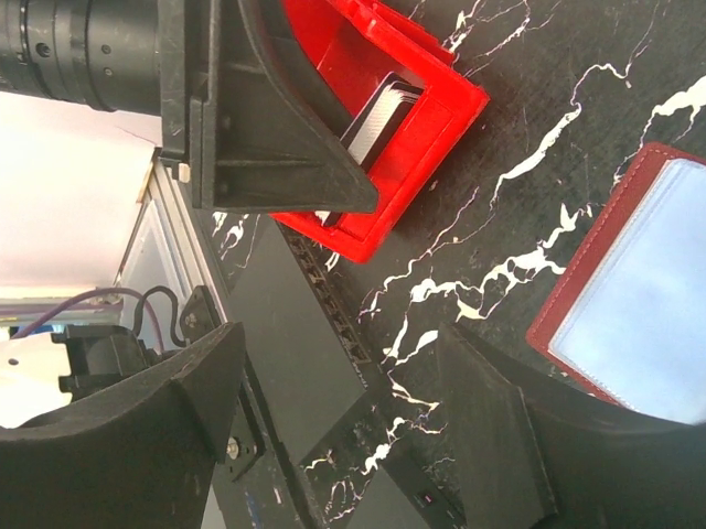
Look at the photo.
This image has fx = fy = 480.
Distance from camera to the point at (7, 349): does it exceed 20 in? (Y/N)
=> N
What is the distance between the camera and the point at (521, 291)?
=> Roughly 0.244 m.
